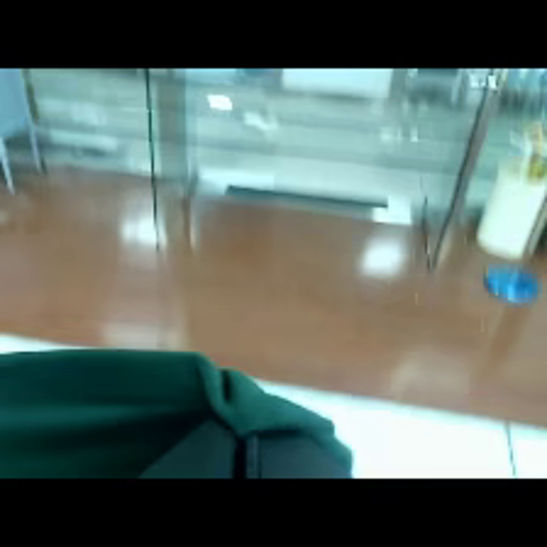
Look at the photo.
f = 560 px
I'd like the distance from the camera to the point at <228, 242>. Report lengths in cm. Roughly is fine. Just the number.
112
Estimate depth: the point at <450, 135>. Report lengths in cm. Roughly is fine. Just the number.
115
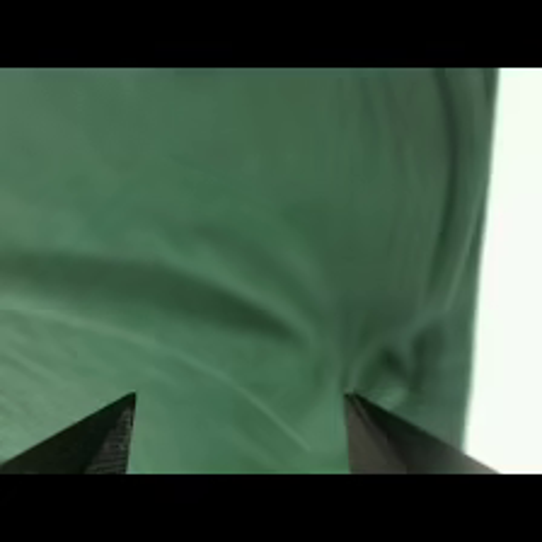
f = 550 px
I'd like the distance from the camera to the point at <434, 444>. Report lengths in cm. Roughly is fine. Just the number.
15
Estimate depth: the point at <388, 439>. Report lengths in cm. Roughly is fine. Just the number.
16
